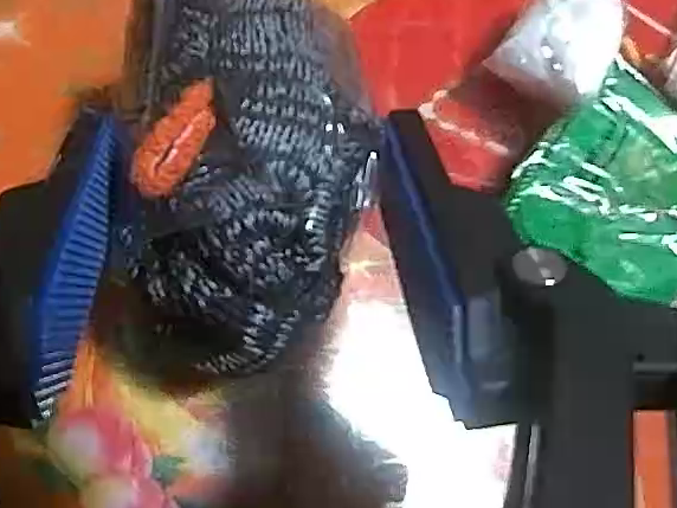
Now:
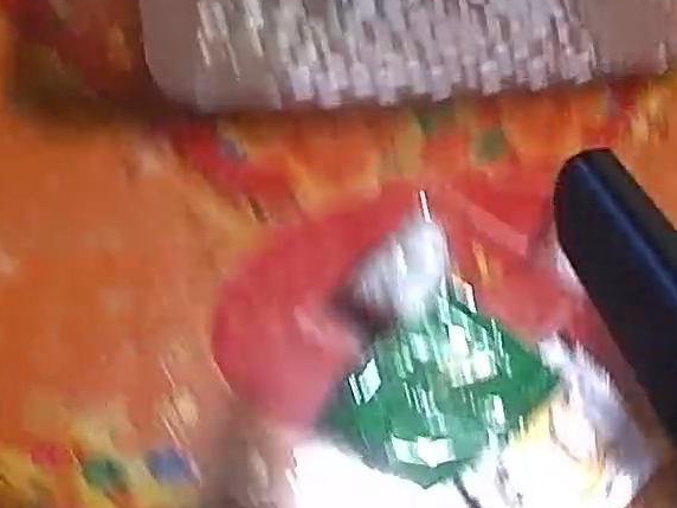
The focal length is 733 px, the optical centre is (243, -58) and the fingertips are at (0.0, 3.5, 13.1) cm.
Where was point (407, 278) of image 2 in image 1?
[577, 34]
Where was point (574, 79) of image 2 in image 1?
out of view
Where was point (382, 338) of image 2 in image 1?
[546, 116]
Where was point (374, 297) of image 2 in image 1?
[532, 61]
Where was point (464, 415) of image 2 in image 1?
[657, 223]
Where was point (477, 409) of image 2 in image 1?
[670, 218]
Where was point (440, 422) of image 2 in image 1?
[631, 229]
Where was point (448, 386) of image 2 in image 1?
[634, 181]
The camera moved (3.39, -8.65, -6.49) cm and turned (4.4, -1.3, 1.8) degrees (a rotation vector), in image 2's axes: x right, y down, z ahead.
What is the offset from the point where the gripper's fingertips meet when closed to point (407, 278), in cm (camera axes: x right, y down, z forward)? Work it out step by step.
In image 1: (577, 34)
Lens distortion: large, but it has little effect on this depth
With the camera's turn undone = (577, 34) rotated by (-4.4, 1.3, -1.8) degrees = (605, 82)
Parallax in x = 605 - 407 = 198 px
Pixels from centre = 605 - 243 = 362 px
Depth = (focal length · move right - pixels from centre · move ahead) / parallax = (733 · 3.39 - 362 · (-6.49)) / 198 = (2484.87 - (-2349.38)) / 198 = 4834.25 / 198 = 24.4 cm
Right of the camera ≈ 6.0 cm
Down from the camera ≈ 12.4 cm
Offset = (right, down, depth) - fingertips = (6.0, 12.4, 24.4) - (0.0, 3.5, 13.1) = (6.0, 8.9, 11.3) cm
Between the fingers? no
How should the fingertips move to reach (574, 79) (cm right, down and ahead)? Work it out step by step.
In image 1: out of view, so can't triangulate
Depth by eye ≈ 33.6 cm
Right of the camera ≈ 16.6 cm
Down from the camera ≈ 6.9 cm
Offset = (right, down, depth) - fingertips = (16.6, 6.9, 33.6) - (0.0, 3.5, 13.1) = (16.6, 3.4, 20.5) cm
Between the fingers? no
